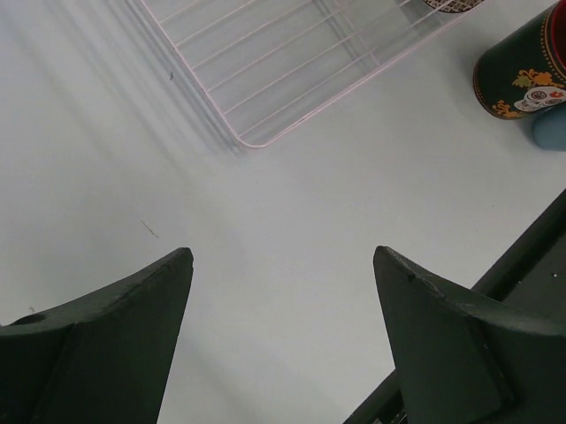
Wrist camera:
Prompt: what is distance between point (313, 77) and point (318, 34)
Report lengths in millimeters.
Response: 53

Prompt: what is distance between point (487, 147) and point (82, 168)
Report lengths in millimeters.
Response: 484

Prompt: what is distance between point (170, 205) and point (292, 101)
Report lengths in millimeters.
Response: 181

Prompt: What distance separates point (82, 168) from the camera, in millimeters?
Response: 355

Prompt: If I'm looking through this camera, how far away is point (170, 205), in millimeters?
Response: 370

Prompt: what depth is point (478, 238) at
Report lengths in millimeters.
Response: 443

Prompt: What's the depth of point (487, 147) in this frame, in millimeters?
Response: 457

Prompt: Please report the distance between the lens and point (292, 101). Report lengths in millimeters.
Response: 407

